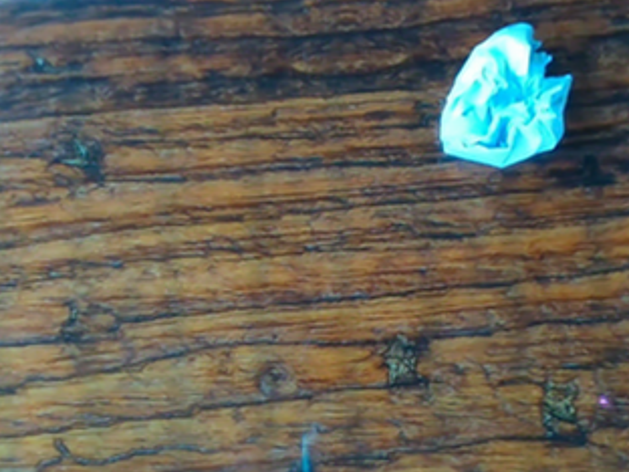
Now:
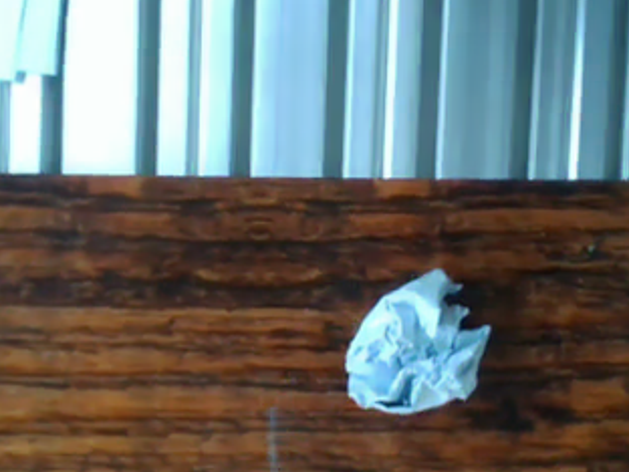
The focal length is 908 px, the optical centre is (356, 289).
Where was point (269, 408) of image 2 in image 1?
[370, 185]
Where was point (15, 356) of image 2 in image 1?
[134, 155]
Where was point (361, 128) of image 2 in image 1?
out of view
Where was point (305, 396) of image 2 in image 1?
[402, 171]
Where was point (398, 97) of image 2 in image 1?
out of view
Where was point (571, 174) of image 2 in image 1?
out of view
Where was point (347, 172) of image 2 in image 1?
out of view
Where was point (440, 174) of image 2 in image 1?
out of view
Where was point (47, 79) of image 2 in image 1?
out of view
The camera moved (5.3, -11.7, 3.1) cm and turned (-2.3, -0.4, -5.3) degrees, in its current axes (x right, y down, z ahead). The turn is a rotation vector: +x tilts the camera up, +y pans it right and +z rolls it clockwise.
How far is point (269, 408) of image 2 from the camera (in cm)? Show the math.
Same point in image 1: (370, 185)
Lens distortion: small
Corrected for the turn = (370, 185) rotated by (2.3, 0.4, 5.3) degrees = (388, 150)
Parallax in y = 150 - 408 = -258 px
Pixels from centre = 150 - 289 = -139 px
Depth = (focal length * move down - pixels from centre * move ahead) / parallax = (908 * (-11.7) - (-139) * 3.1) / (-258) = (-10623.6 - (-430.9)) / (-258) = -10192.7 / (-258) = 39.5 cm
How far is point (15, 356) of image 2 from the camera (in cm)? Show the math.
Same point in image 1: (134, 155)
Lens distortion: small
Corrected for the turn = (134, 155) rotated by (2.3, 0.4, 5.3) degrees = (154, 98)
Parallax in y = 98 - 356 = -258 px
Pixels from centre = 98 - 289 = -191 px
Depth = (focal length * move down - pixels from centre * move ahead) / parallax = (908 * (-11.7) - (-191) * 3.1) / (-258) = (-10623.6 - (-592.1)) / (-258) = -10031.5 / (-258) = 38.9 cm
